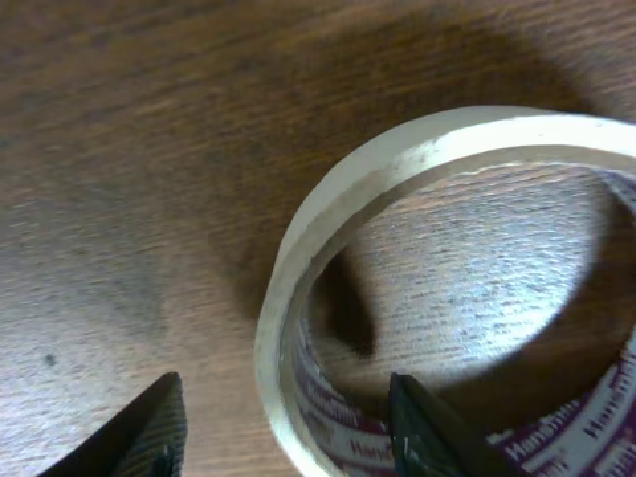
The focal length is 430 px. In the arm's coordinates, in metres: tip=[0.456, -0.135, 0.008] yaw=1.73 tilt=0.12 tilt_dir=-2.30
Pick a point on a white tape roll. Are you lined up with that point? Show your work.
White tape roll: pixel (635, 428)
Where the gripper would land: (288, 395)
Error right in the picture ≈ 0.073 m
Error up in the picture ≈ -0.004 m
Picture right, in the arm's axes = (cos(yaw), sin(yaw)) = (cos(1.73), sin(1.73)) = (-0.159, 0.987)
Picture up, in the arm's axes = (-sin(yaw), cos(yaw)) = (-0.987, -0.159)
Move = error right * picture right + error up * picture up = 0.073 * (-0.159, 0.987) + (-0.004) * (-0.987, -0.159) = (-0.008, 0.073) m
Target = tip + move = (0.456, -0.135) + (-0.008, 0.073) = (0.448, -0.062) m
Distance to move = sqrt((-0.008)^2 + 0.073^2) = 0.073 m
Lined up (within 0.02 m)? 0.073 >= 0.02, so no
